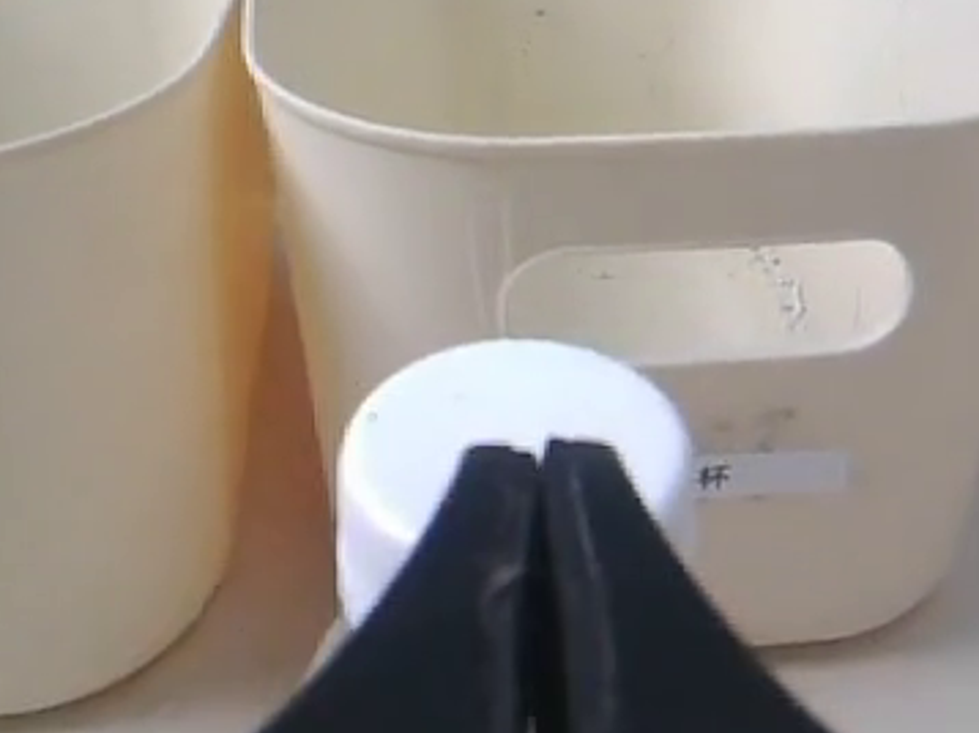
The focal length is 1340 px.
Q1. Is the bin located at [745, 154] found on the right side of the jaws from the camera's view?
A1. Yep.

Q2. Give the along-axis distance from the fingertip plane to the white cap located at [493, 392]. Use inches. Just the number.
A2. 1.3

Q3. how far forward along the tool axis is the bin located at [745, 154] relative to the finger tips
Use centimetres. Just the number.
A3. 12.1

